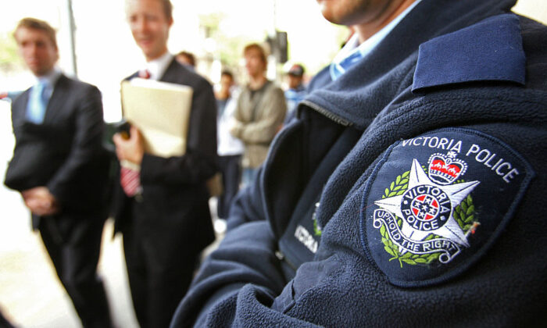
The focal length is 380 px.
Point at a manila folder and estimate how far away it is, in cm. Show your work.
Pixel: (159, 114)
Edge pixels: (137, 78), (182, 154)
Apparent size = √((182 - 137)² + (154 - 78)²) = 88 px
Physical size ≈ 30.0 cm
Distance from the camera = focal length × physical size / apparent size = 380 × 30.0 / 88 = 129.5 cm
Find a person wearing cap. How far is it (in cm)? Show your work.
Pixel: (294, 90)
Edge pixels: (289, 120), (298, 64)
Apparent size = √((298 - 289)² + (120 - 64)²) = 57 px
Physical size ≈ 56.2 cm
Distance from the camera = focal length × physical size / apparent size = 380 × 56.2 / 57 = 374.7 cm
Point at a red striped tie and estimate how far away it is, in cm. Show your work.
Pixel: (127, 172)
Edge pixels: (129, 196), (144, 69)
Apparent size = √((144 - 129)² + (196 - 69)²) = 128 px
Physical size ≈ 48.0 cm
Distance from the camera = focal length × physical size / apparent size = 380 × 48.0 / 128 = 142.5 cm
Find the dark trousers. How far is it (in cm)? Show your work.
Pixel: (228, 183)
Edge pixels: (223, 218), (234, 155)
Apparent size = √((234 - 223)² + (218 - 155)²) = 64 px
Physical size ≈ 48.6 cm
Distance from the camera = focal length × physical size / apparent size = 380 × 48.6 / 64 = 288.6 cm
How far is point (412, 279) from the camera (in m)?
0.52
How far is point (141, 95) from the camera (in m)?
1.27
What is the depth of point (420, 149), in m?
0.54
